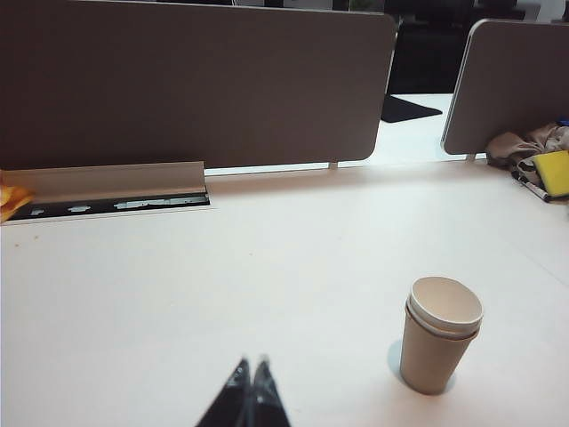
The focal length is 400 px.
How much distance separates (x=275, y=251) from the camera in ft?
2.23

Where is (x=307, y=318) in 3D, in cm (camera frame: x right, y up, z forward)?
(2.0, -14.1, 54.5)

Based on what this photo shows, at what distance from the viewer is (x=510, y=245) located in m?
0.74

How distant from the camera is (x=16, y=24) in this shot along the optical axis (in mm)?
660

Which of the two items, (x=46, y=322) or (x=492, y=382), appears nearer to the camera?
(x=492, y=382)

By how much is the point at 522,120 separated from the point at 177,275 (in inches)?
37.68

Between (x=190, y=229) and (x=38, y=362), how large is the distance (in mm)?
320

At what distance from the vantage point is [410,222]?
794 mm

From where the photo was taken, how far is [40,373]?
17.54 inches

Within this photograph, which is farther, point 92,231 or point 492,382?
point 92,231

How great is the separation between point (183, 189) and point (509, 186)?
768 mm

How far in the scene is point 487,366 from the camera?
0.49 metres

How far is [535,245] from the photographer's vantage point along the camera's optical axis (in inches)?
29.34

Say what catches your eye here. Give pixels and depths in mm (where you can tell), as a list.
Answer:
- paper cups (438, 336): 404 mm
- cable tray (112, 203)

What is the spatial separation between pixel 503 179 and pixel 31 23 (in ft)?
3.43

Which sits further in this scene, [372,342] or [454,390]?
[372,342]

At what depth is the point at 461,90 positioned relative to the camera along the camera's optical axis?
986 millimetres

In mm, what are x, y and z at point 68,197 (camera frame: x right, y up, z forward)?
(-437, 33, 793)
